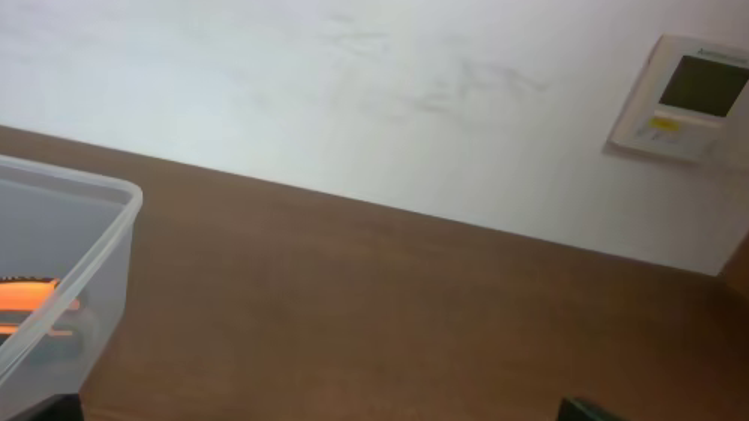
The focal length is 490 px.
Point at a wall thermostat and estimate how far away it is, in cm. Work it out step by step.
Position in the image: (697, 92)
Edges: (680, 158), (705, 42)
Apparent span = sqrt((705 - 680)^2 + (158 - 42)^2) = 119 px
Physical span: about 12.7 cm
Depth = focal length * physical span / apparent span = 490 * 12.7 / 119 = 52.3 cm
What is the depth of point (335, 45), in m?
0.55
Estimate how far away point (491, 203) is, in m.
0.63
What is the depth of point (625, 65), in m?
0.54
